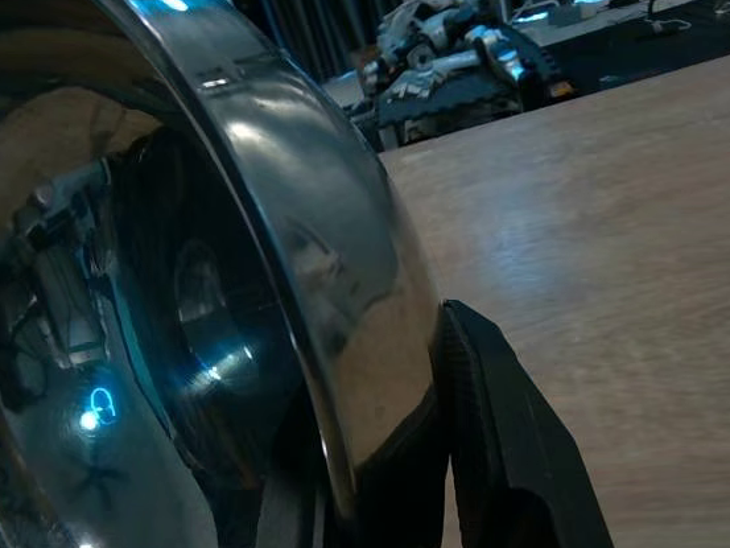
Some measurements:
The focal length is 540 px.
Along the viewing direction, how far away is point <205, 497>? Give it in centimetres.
Around 16.1 centimetres.

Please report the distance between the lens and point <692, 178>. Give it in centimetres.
Around 28.9 centimetres.

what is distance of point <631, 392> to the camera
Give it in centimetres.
Around 19.9 centimetres.

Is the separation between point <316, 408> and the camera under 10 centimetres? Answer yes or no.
Yes.

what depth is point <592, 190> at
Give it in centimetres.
Around 31.2 centimetres.

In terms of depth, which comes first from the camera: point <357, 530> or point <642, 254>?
Point <357, 530>.

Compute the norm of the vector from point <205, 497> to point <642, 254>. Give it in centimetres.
Around 21.3 centimetres.

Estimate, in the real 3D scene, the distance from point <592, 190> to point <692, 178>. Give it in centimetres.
Around 4.9 centimetres.

